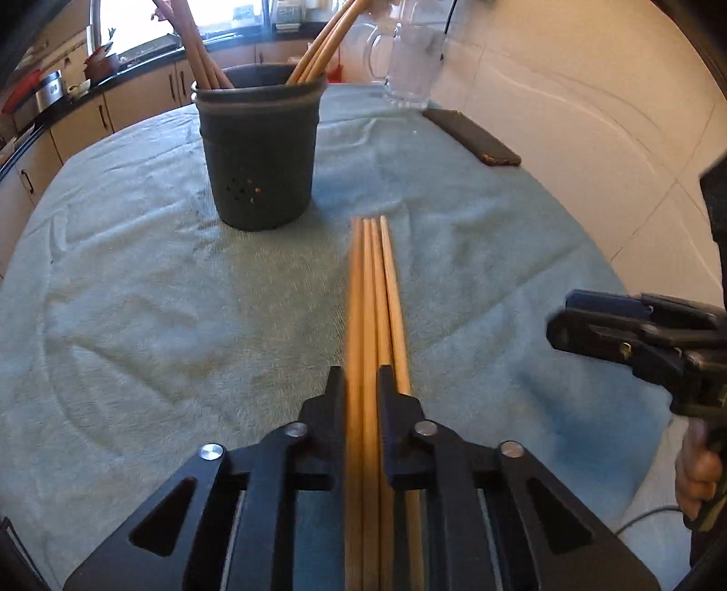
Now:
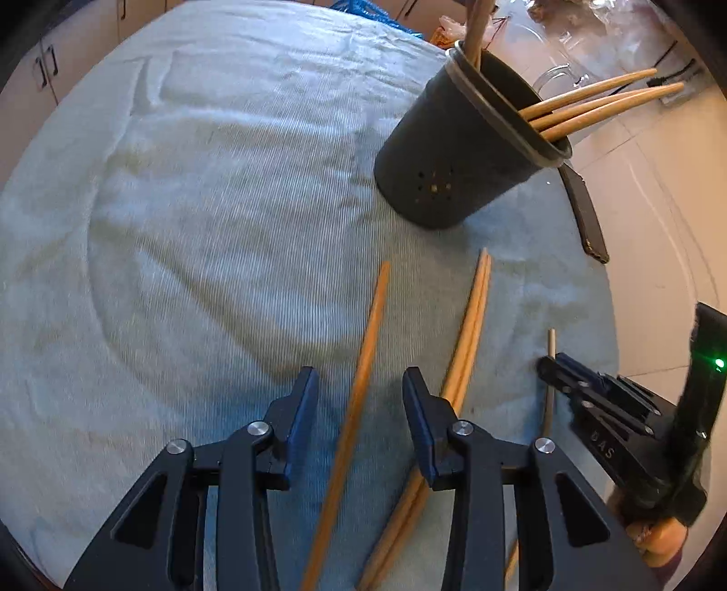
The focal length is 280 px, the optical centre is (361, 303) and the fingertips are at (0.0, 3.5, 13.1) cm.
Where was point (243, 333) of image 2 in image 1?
[146, 374]
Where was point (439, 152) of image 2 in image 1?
[223, 164]
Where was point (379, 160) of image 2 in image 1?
[215, 201]
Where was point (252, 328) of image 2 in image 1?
[150, 368]
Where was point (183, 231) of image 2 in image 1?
[96, 323]
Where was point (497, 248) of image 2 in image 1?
[362, 207]
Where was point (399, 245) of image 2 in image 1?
[252, 252]
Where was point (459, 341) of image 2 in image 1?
[346, 303]
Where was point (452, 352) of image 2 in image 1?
[339, 315]
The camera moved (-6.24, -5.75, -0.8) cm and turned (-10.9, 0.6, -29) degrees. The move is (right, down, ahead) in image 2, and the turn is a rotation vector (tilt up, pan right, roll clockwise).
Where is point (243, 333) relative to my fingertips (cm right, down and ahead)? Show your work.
Same point in image 1: (146, 374)
Lens distortion: too large to triangulate
Estimated depth: about 12.0 cm
Right of the camera: about -5.4 cm
Down from the camera: about 1.4 cm
From the fingertips = (right, down, depth) - fingertips = (-5.4, 1.4, 12.0) - (0.0, 3.5, 13.1) = (-5.4, -2.1, -1.1) cm
Is that point where the fingertips would close? no
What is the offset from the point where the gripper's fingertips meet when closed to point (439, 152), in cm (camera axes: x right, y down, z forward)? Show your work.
Same point in image 1: (223, 164)
Lens distortion: too large to triangulate
Estimated depth: about 11.9 cm
Right of the camera: about 3.8 cm
Down from the camera: about -7.4 cm
From the fingertips = (right, down, depth) - fingertips = (3.8, -7.4, 11.9) - (0.0, 3.5, 13.1) = (3.8, -10.9, -1.2) cm
Is that point where the fingertips would close? no
